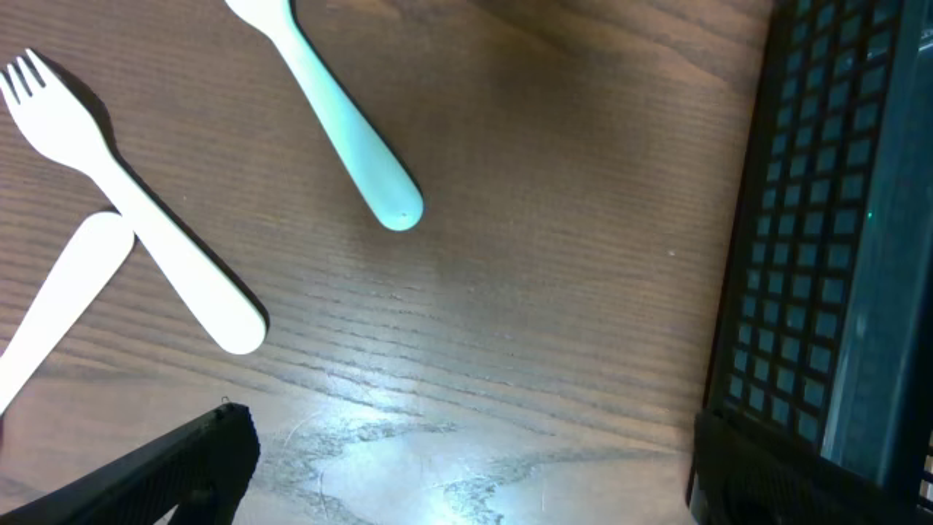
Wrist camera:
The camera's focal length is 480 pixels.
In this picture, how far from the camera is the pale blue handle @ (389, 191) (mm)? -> 214
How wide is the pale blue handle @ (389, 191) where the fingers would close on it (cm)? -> 1.8
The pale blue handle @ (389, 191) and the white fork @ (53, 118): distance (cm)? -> 14.5
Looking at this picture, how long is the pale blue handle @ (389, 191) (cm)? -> 10.2
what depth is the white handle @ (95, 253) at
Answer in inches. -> 8.2
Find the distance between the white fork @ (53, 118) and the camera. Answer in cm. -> 19.9
